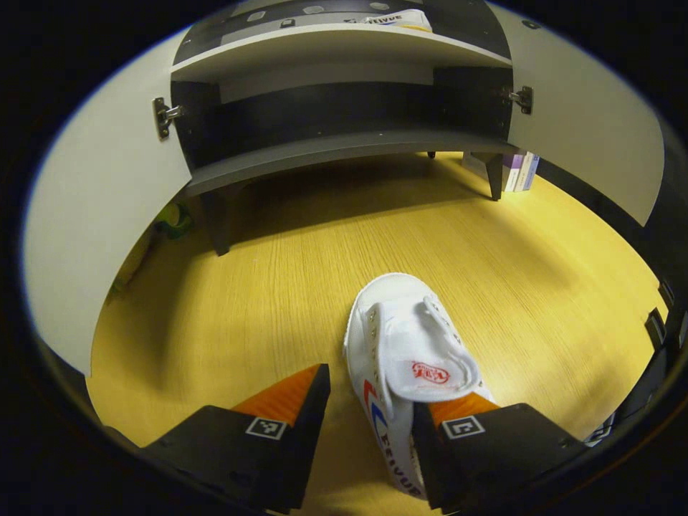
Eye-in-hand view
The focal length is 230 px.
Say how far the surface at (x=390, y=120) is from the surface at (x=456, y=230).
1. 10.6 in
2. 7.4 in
1.
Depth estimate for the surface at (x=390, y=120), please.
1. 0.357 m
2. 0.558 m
1.
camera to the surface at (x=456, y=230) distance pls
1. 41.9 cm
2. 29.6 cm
2.
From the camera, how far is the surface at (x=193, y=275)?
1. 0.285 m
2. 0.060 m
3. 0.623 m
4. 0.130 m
1.
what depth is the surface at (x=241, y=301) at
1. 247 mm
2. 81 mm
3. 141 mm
1.
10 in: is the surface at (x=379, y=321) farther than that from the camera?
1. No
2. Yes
1.
